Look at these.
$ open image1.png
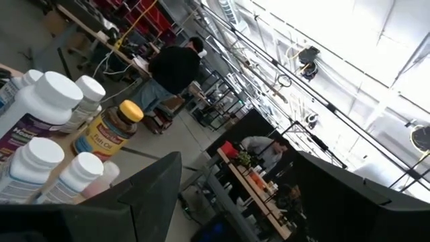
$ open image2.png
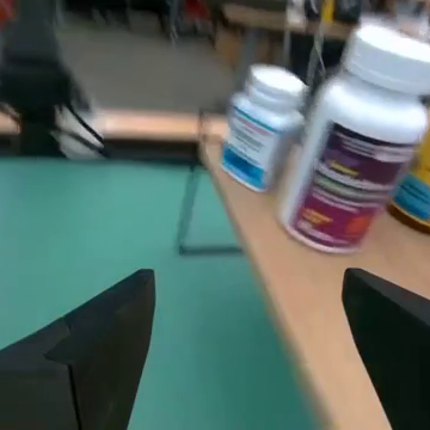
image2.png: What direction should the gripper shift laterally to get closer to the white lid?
right
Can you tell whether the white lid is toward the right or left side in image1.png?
left
